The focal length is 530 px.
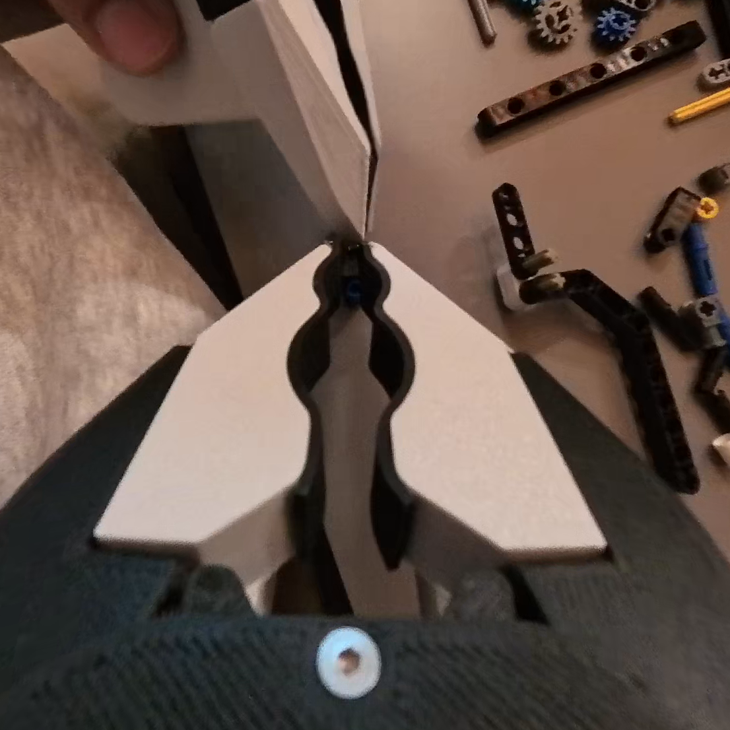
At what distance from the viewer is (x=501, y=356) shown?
3.75 inches

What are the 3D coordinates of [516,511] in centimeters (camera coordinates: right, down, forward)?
(1.9, 1.8, 7.1)

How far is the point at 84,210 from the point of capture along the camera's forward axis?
0.469 feet

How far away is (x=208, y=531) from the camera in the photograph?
0.222 feet

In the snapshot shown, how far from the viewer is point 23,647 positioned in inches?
2.28

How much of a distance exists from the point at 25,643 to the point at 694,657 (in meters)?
0.068

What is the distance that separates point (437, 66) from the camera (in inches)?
7.12

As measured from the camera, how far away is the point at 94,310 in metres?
0.141

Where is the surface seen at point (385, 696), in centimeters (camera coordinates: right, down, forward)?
(0.2, 2.9, 5.3)

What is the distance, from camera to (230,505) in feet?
0.232

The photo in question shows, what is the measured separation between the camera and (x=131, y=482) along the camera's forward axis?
0.240 feet

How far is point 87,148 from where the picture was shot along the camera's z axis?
14.7 centimetres

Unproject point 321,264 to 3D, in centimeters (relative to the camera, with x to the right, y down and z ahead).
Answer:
(-1.0, -2.3, 11.7)
